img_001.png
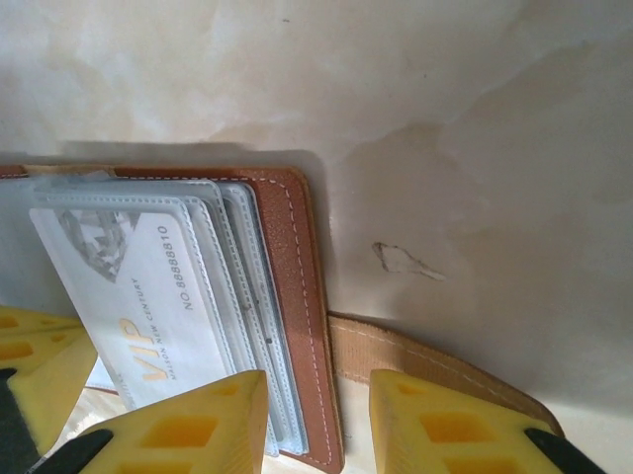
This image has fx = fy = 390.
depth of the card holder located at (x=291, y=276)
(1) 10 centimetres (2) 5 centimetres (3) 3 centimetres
1
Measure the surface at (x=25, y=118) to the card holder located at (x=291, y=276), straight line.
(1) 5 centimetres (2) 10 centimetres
2
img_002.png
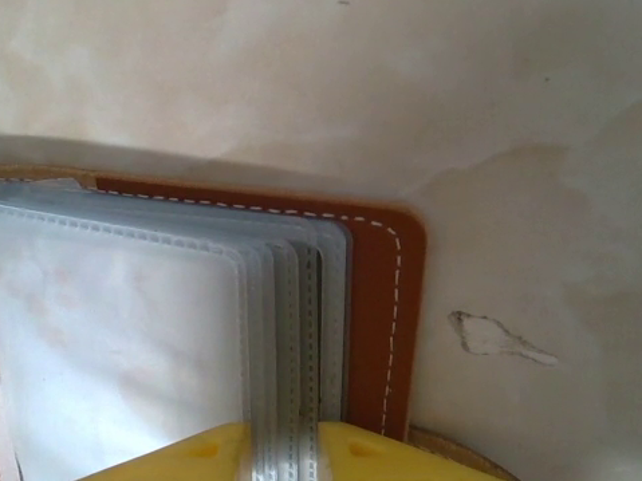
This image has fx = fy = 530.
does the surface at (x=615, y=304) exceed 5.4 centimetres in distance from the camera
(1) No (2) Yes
2
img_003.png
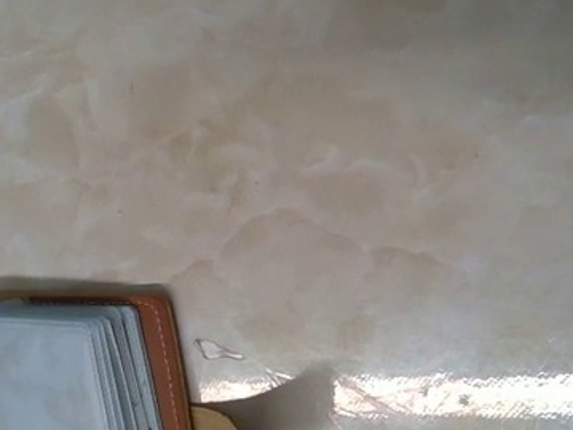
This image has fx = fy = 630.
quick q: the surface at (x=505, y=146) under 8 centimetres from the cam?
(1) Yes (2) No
2
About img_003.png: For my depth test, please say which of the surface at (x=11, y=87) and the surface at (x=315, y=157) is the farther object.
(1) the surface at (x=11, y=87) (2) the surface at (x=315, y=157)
1
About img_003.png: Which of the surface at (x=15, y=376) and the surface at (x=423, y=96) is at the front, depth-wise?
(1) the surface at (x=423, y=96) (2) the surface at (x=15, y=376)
1
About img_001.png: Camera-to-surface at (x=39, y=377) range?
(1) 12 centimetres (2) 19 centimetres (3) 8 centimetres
1
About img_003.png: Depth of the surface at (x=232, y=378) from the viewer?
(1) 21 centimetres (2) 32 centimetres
1
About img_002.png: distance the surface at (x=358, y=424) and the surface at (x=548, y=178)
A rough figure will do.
5 centimetres.
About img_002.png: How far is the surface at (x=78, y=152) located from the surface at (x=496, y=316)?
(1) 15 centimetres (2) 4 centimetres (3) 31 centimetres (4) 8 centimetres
4
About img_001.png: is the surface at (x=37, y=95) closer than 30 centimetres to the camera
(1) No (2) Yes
2
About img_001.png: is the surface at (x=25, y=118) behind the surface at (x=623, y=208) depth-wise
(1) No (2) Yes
2
